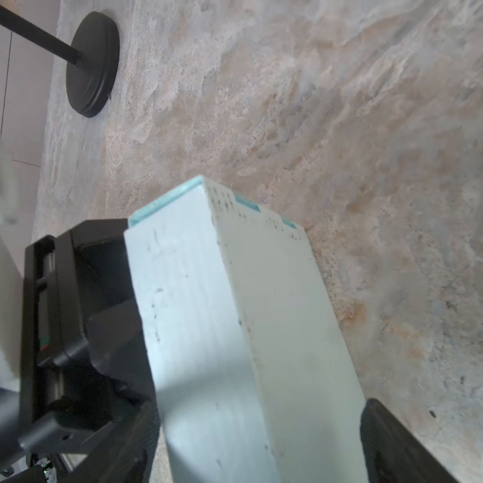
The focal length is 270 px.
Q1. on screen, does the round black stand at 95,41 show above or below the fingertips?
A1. Above

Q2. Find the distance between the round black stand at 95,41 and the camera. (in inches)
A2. Around 13.0 in

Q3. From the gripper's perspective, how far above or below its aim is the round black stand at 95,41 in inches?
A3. Up 6.4 in

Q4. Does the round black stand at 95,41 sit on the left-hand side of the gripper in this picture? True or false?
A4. True

